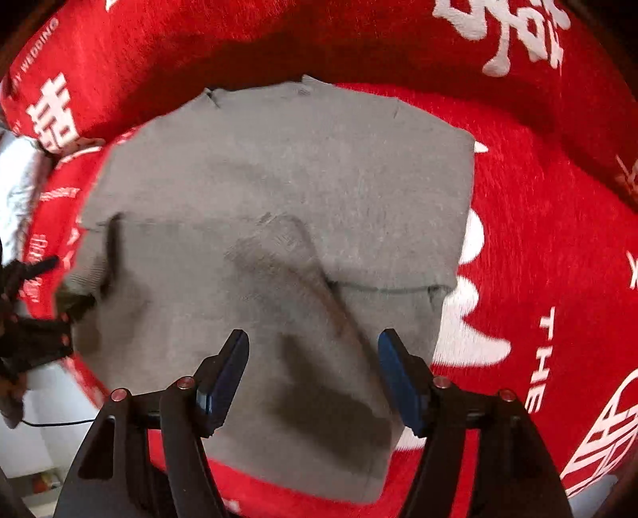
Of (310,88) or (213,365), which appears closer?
(213,365)

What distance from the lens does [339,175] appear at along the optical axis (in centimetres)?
18.3

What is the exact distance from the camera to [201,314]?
16.7 cm

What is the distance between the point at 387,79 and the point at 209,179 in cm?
21.2

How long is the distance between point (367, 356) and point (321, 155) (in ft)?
0.527

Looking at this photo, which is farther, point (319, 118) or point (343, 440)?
point (319, 118)

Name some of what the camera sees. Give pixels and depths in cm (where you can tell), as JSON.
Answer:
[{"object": "red blanket", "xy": [538, 238]}, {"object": "thick roll", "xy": [279, 133], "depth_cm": 20.8}]

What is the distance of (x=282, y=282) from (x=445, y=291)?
10.8 centimetres

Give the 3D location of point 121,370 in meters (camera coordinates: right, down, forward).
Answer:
(-0.178, 0.092, 0.162)

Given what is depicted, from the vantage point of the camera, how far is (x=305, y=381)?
5.64 inches

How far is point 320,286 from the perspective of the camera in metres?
0.158

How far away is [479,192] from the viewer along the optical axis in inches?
6.70

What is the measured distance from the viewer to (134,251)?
0.637 feet

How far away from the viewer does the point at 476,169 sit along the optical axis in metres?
0.176

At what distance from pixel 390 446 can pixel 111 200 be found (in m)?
0.393

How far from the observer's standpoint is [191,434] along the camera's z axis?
5.1 centimetres

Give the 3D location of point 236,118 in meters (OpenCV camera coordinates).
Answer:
(-0.087, -0.173, 0.228)

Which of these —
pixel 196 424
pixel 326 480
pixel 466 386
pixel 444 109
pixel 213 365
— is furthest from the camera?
pixel 444 109
